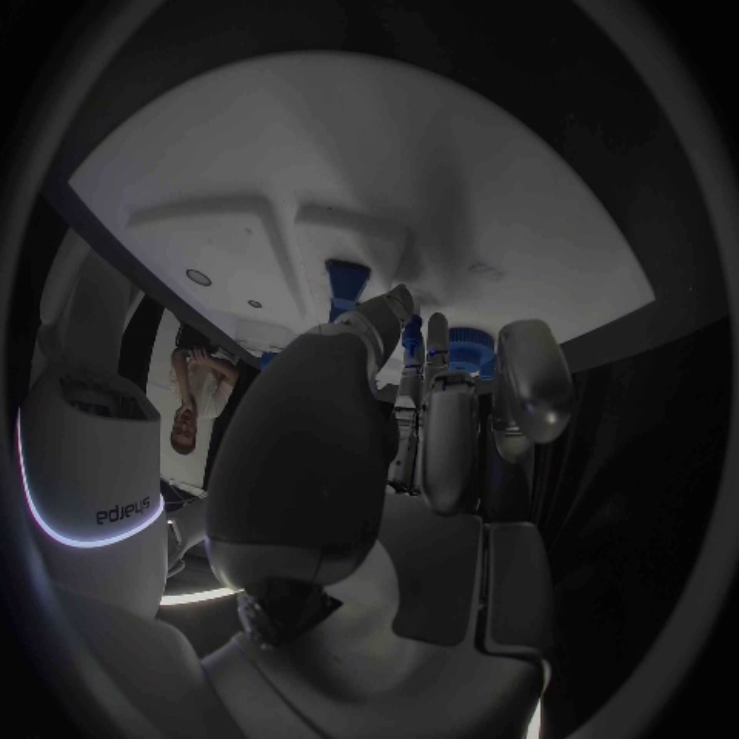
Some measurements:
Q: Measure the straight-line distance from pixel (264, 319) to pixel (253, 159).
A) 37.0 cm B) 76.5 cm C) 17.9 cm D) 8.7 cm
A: C
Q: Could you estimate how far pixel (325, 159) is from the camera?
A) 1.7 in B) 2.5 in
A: B
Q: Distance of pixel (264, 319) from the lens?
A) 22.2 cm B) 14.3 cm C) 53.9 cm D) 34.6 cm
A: A
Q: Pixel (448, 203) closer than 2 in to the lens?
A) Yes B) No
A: B
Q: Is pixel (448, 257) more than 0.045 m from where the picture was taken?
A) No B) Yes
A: B
